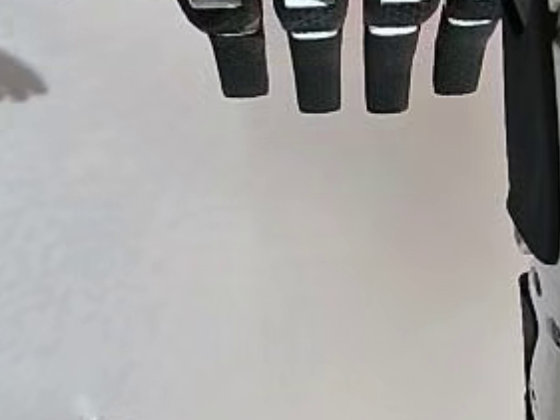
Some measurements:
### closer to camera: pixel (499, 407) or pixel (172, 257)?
pixel (172, 257)

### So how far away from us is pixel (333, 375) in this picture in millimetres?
890

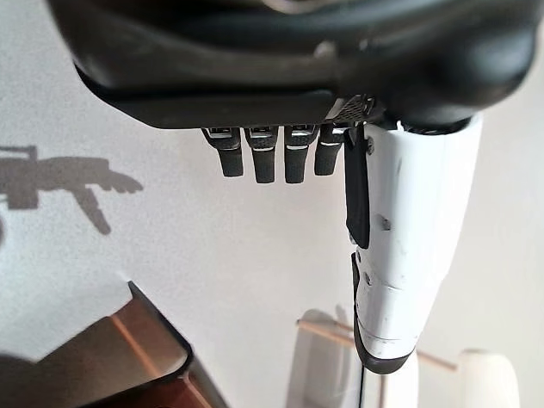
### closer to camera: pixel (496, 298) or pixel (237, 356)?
pixel (237, 356)

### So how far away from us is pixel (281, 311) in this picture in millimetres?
935

